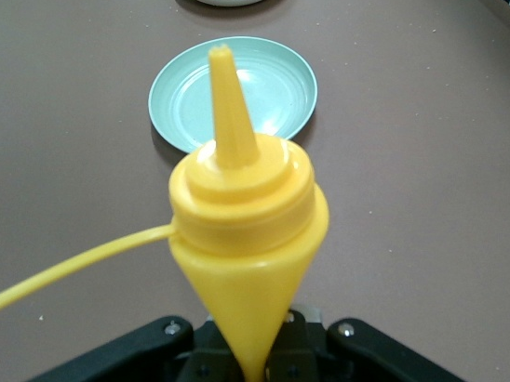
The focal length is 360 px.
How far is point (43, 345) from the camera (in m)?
0.296
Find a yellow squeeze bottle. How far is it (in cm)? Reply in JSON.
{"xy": [251, 218], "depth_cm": 9.1}
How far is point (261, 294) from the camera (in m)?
0.100
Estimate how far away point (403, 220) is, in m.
0.360
